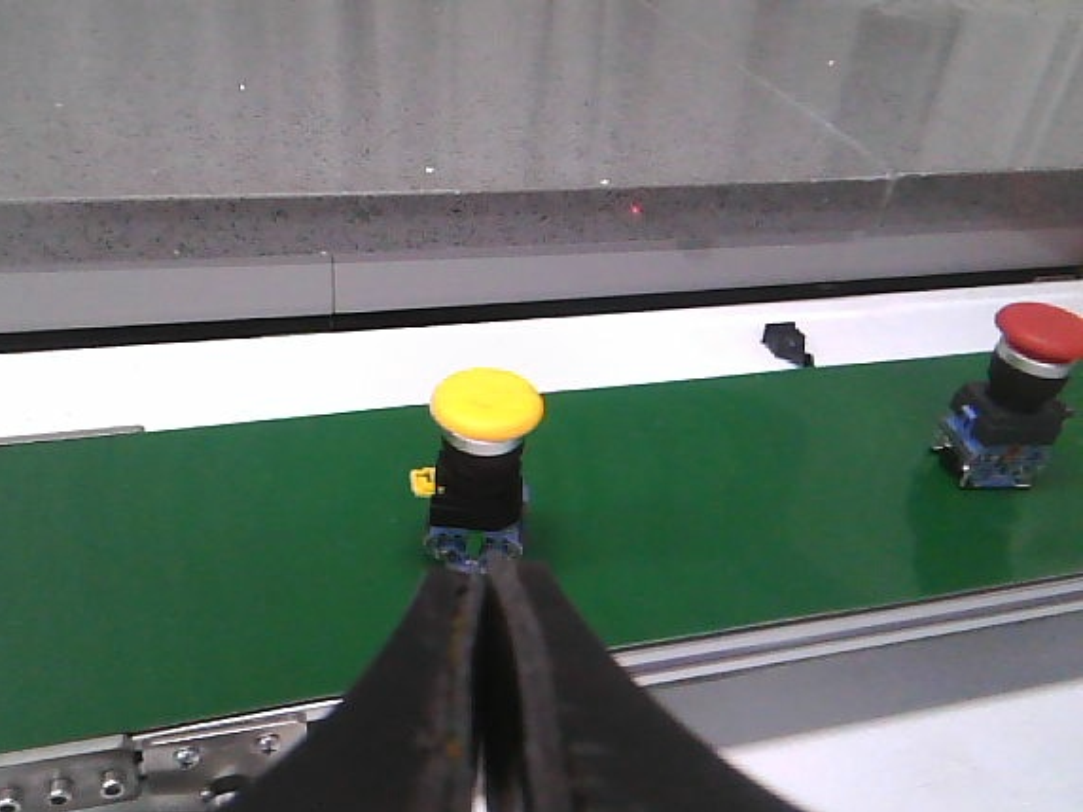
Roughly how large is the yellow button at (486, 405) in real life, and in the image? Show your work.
Actual span ≈ 3.8 cm
Edges: (430, 405), (542, 405)
Span in the image = 542 - 430 = 112 px
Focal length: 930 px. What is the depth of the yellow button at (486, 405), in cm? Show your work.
Distance from the camera = focal length · actual span / span in the image = 930 · 3.8 / 112 = 31.6 cm
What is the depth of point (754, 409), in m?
0.451
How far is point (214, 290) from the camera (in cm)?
57.9
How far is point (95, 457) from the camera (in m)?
0.390
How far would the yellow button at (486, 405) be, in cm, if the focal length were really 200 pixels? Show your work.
Distance from the camera = focal length · actual span / span in the image = 200 · 3.8 / 112 = 6.8 cm
